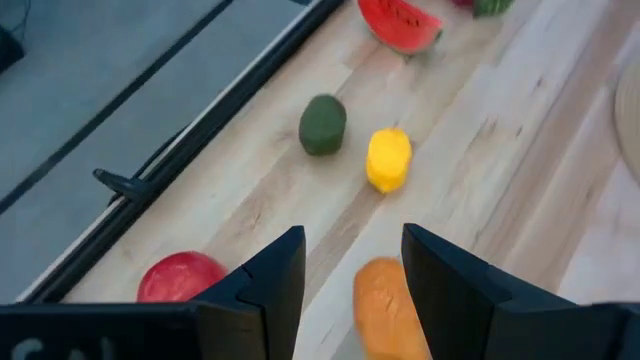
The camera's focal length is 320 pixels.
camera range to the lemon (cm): 32.3
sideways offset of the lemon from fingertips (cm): 5.5 to the right
